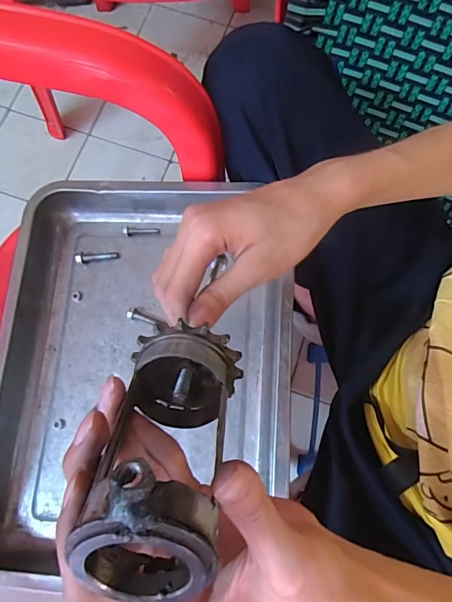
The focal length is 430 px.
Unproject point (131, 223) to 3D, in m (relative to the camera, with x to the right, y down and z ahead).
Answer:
(-0.109, -0.090, 0.490)

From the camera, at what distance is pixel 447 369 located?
348mm

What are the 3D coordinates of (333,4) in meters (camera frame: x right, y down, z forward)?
(0.138, -0.382, 0.548)

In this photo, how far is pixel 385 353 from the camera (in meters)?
0.440

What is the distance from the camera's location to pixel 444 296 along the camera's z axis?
0.387 metres

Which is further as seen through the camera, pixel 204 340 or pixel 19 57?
pixel 19 57

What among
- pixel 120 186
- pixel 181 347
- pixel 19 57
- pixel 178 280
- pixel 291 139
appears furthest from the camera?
pixel 120 186

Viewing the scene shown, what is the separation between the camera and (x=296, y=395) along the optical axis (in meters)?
0.842

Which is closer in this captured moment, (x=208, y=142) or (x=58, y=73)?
(x=58, y=73)

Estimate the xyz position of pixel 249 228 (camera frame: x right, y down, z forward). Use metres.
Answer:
(0.014, -0.043, 0.251)

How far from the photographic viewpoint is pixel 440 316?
14.75 inches

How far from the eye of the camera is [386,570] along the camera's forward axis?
9.15 inches

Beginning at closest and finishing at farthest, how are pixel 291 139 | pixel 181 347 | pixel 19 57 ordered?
pixel 181 347
pixel 19 57
pixel 291 139

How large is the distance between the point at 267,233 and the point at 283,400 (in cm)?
19.0

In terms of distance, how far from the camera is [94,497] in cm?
14.0

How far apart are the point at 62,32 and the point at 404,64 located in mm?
448

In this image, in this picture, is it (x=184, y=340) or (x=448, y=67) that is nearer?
(x=184, y=340)

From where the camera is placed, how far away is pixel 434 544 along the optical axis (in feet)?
1.229

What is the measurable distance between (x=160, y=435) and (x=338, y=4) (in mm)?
590

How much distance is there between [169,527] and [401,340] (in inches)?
14.59

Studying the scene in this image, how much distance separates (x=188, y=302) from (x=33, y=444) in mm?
296

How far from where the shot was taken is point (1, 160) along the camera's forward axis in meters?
0.975

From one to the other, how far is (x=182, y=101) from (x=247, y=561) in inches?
14.09
